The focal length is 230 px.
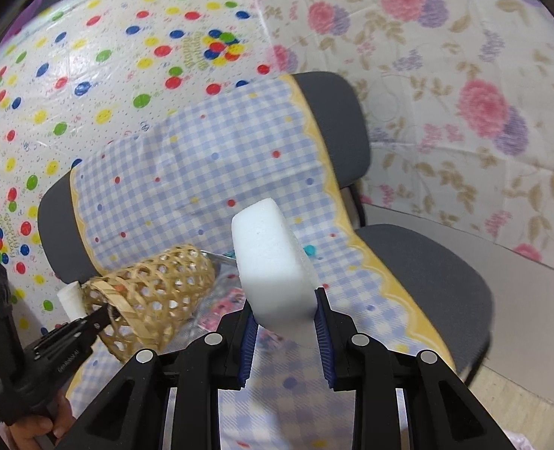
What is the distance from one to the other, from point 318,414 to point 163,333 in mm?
156

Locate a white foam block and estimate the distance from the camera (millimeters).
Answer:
(273, 259), 105 millimeters

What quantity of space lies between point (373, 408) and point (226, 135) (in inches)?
18.24

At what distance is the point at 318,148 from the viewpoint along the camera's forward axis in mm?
437

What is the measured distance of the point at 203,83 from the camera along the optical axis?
58.9 centimetres

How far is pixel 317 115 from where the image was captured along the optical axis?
427mm

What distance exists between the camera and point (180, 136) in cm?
41.9

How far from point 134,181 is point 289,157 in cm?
31.8

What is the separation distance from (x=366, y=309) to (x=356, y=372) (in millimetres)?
225

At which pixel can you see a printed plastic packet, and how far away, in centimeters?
(226, 305), 33.1 centimeters

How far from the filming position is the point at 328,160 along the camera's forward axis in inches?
17.40

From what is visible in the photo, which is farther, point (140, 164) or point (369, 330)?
point (140, 164)

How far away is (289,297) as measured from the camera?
10.0 cm

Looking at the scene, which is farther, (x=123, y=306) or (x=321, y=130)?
(x=321, y=130)

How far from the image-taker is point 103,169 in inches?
15.53

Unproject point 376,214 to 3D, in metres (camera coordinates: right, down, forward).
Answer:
(0.295, -0.034, 0.642)

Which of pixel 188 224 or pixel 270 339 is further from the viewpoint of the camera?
pixel 188 224

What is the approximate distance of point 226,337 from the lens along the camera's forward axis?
0.259ft

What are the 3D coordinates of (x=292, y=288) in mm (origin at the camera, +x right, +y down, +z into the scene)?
(7, 28, 100)
